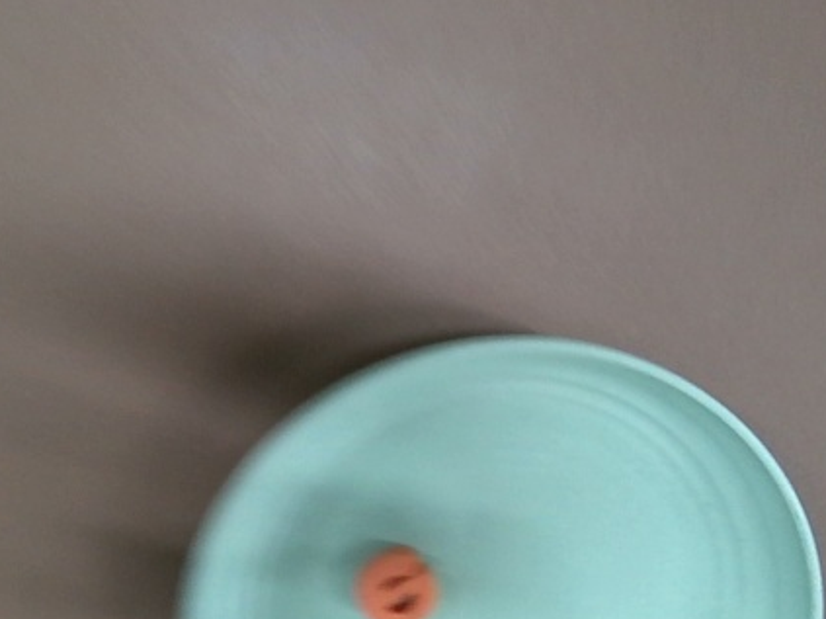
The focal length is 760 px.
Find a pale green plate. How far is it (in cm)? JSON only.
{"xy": [666, 471], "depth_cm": 24.4}
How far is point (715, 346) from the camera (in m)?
0.242
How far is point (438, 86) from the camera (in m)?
0.224
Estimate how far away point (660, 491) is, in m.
0.247
